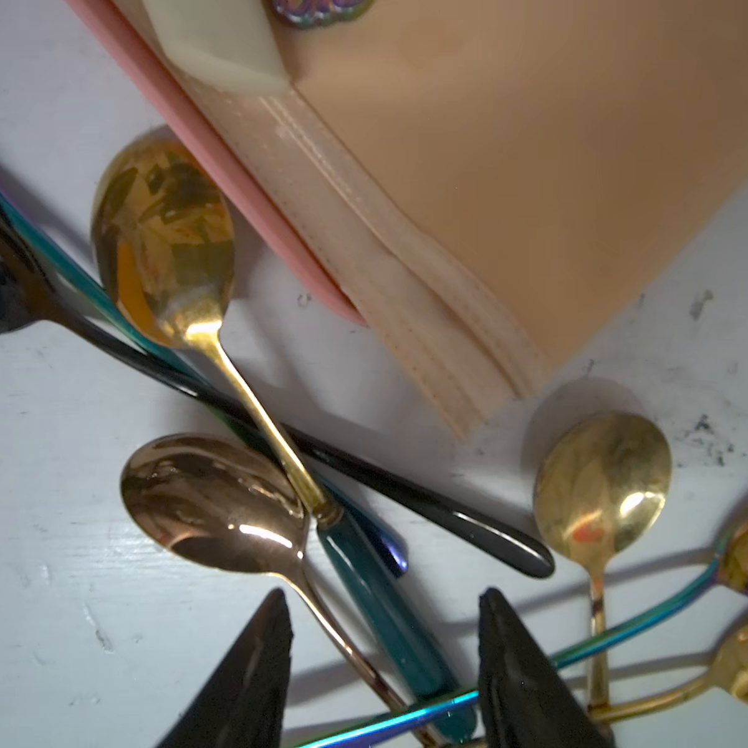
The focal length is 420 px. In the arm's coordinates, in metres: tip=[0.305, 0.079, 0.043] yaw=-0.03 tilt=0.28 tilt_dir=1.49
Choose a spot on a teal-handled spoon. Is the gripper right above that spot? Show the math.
Teal-handled spoon: pixel (357, 564)
Going straight down, the gripper lands at: (377, 550)
Error right in the image ≈ -0.006 m
Error up in the image ≈ -0.002 m
Image right, in the arm's axes = (cos(yaw), sin(yaw)) = (cos(-0.03), sin(-0.03)) = (1.000, -0.030)
Image up, in the arm's axes = (-sin(yaw), cos(yaw)) = (0.030, 1.000)
Move = error right · image right + error up · image up = -0.006 · (1.000, -0.030) + (-0.002) · (0.030, 1.000) = (-0.006, -0.002) m
New position = tip + move = (0.305, 0.079) + (-0.006, -0.002) = (0.299, 0.077) m
Length of the move = √((-0.006)² + (-0.002)²) = 0.006 m
Lined up (within 0.02 m)? 0.006 < 0.02, so yes
